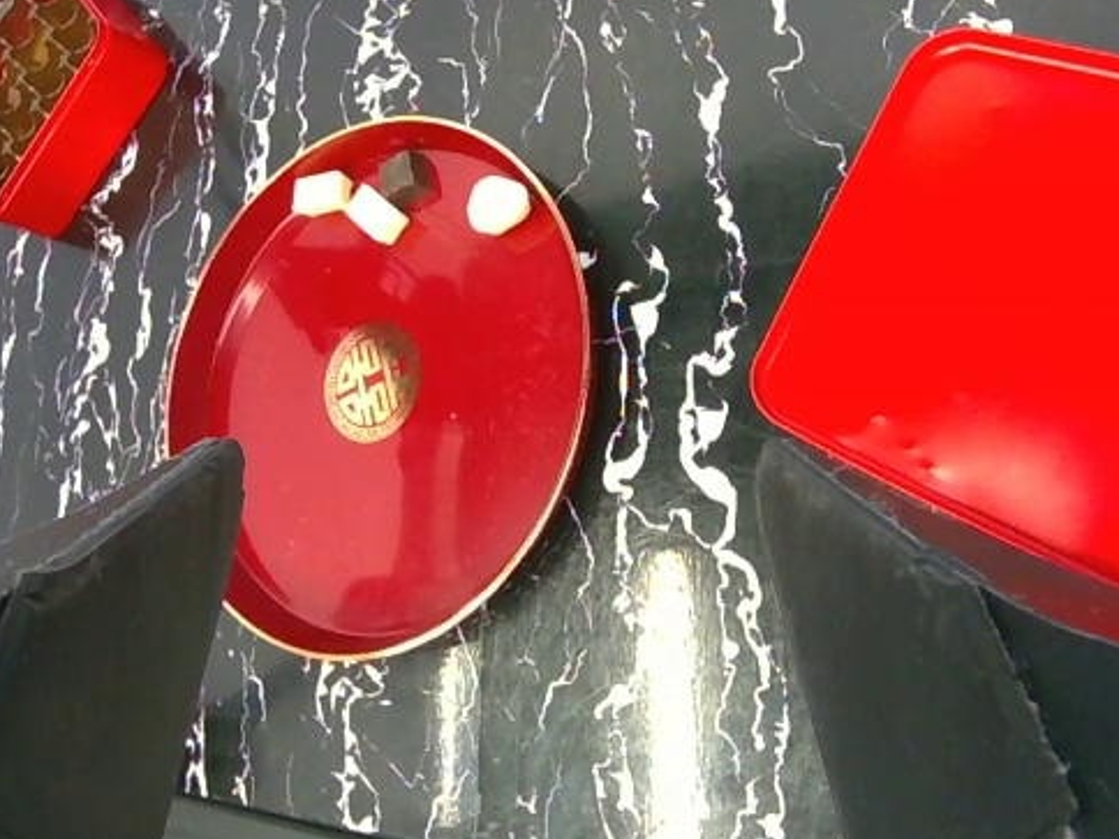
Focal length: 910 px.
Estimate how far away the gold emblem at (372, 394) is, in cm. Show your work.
Actual span ≈ 6.6 cm
Opposite edges: (372, 327), (372, 440)
Span in the image = 440 − 327 = 113 px
Depth = focal length × actual span ÷ span in the image = 910 × 6.6 ÷ 113 = 53.2 cm
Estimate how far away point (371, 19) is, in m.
0.592
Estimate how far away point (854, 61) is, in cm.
41.2
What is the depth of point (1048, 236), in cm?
35.3
